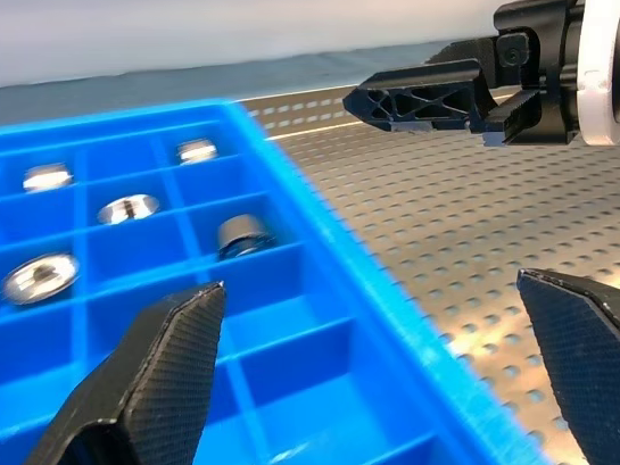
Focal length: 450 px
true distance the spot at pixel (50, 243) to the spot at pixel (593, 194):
15.0in
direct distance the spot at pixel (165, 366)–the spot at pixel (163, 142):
10.7in
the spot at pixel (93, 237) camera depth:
9.1in
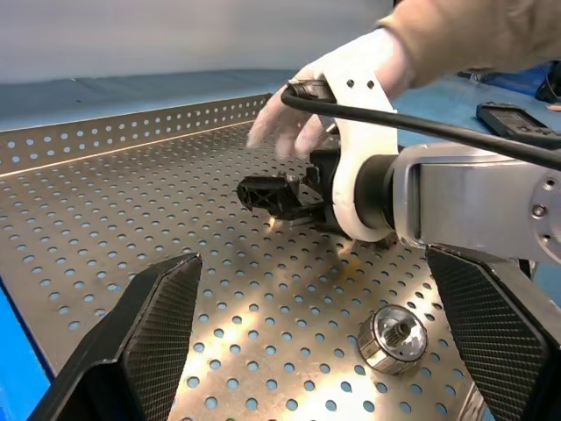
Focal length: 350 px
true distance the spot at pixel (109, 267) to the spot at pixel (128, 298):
7.4in
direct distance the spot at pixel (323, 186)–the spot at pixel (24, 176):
10.8in
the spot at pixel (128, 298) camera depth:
2.9in
